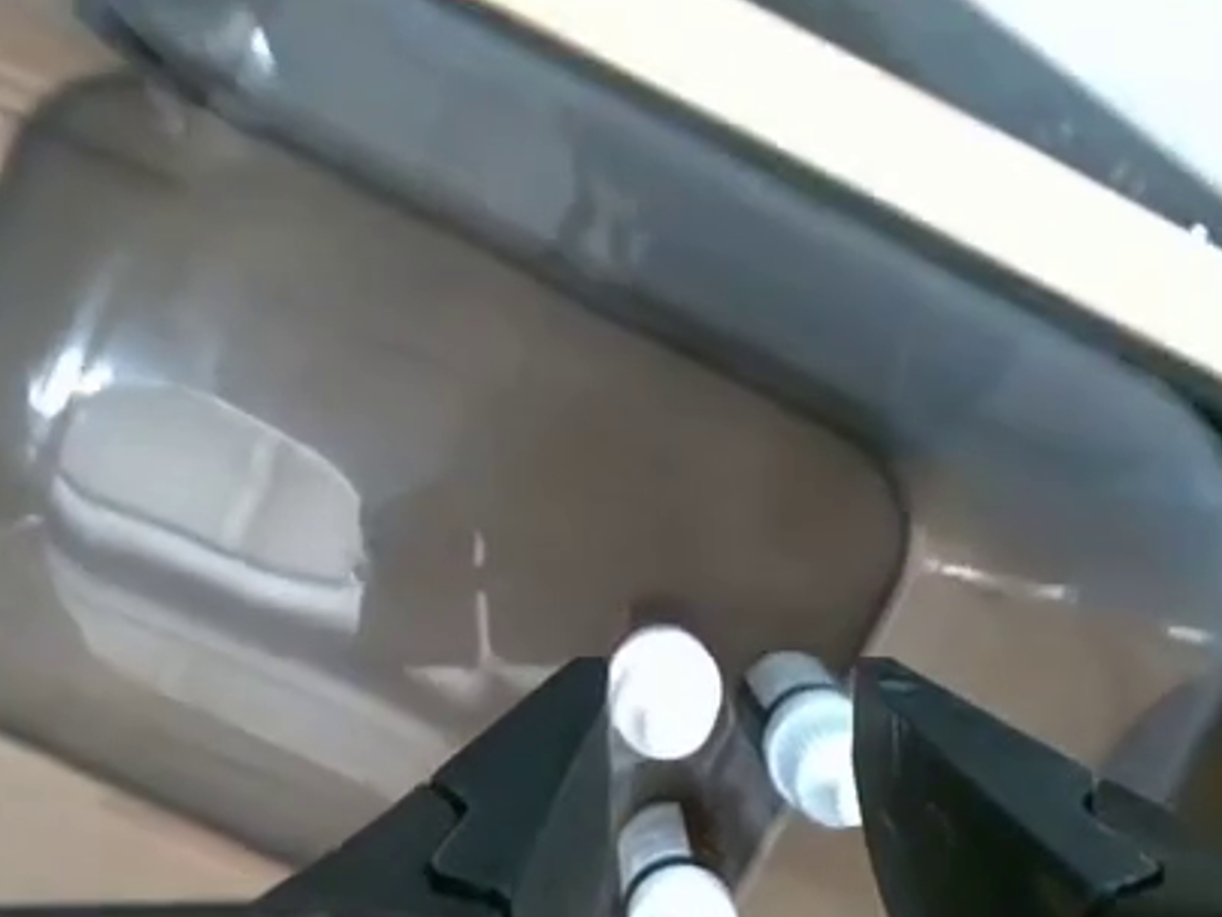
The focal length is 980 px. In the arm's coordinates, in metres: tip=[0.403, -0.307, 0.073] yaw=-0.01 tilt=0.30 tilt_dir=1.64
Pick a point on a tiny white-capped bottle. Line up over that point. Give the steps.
Tiny white-capped bottle: at (663, 685)
Where the gripper would land: (714, 609)
Offset right in the image ≈ -0.009 m
Offset up in the image ≈ -0.005 m
Image right, in the arm's axes = (cos(yaw), sin(yaw)) = (cos(-0.01), sin(-0.01)) = (1.000, -0.010)
Image up, in the arm's axes = (-sin(yaw), cos(yaw)) = (0.010, 1.000)
Move = offset right × image right + offset up × image up = -0.009 × (1.000, -0.010) + (-0.005) × (0.010, 1.000) = (-0.009, -0.005) m
New position = tip + move = (0.403, -0.307) + (-0.009, -0.005) = (0.394, -0.312) m
Distance to move = √((-0.009)² + (-0.005)²) = 0.010 m
Lined up before moving (within 0.02 m)? 0.010 < 0.02, so yes
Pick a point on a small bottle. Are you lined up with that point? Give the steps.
Small bottle: at (682, 915)
Where the gripper would land: (714, 609)
Offset right in the image ≈ -0.007 m
Offset up in the image ≈ -0.042 m
Image right, in the arm's axes = (cos(yaw), sin(yaw)) = (cos(-0.01), sin(-0.01)) = (1.000, -0.010)
Image up, in the arm's axes = (-sin(yaw), cos(yaw)) = (0.010, 1.000)
Move = offset right × image right + offset up × image up = -0.007 × (1.000, -0.010) + (-0.042) × (0.010, 1.000) = (-0.007, -0.042) m
New position = tip + move = (0.403, -0.307) + (-0.007, -0.042) = (0.396, -0.349) m
Distance to move = √((-0.007)² + (-0.042)²) = 0.043 m
Lined up (within 0.02 m)? 0.043 ≥ 0.02, so no
